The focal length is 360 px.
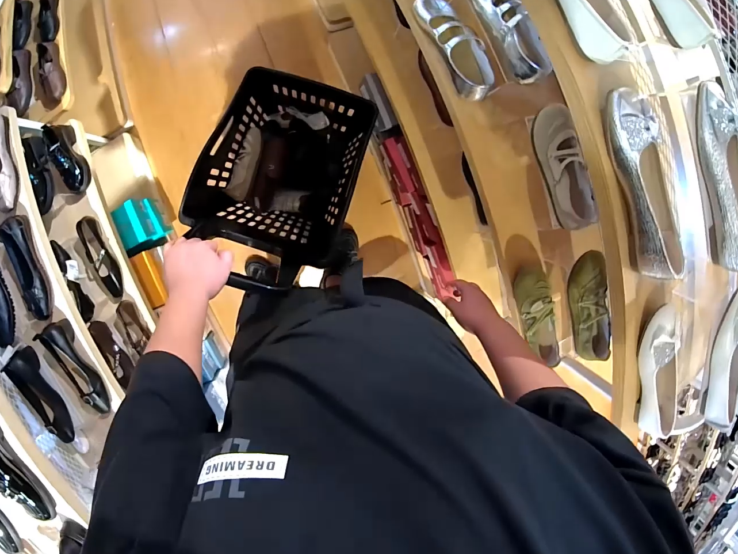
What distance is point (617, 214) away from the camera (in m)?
0.355

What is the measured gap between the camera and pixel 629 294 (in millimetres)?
384

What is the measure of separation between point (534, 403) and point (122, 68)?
1.721m

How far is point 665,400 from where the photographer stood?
0.395 metres

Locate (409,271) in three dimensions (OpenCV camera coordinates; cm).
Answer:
(19.4, -2.9, 170.6)

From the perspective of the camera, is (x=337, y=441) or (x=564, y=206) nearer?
(x=337, y=441)

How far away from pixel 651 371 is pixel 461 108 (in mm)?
560

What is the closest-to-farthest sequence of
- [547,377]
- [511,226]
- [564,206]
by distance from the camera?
[547,377] < [564,206] < [511,226]

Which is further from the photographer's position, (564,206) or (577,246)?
(577,246)

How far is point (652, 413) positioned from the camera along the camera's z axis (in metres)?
0.387

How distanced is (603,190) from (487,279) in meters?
0.672

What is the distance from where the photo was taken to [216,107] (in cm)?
119.5

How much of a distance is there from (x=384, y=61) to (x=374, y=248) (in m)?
0.726

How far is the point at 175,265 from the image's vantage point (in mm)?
487

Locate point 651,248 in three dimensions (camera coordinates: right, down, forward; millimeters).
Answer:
(338, -34, 322)

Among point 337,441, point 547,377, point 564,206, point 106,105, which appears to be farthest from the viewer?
point 106,105

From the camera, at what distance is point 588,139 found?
0.343 metres

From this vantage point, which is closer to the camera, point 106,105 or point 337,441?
point 337,441

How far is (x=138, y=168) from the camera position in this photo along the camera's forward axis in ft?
3.585

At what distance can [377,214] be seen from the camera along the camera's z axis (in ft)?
4.479

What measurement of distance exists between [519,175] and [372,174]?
80.4 cm

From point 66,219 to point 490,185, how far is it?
3.671 ft

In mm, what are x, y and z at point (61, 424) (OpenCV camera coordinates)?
(-666, 323, 501)
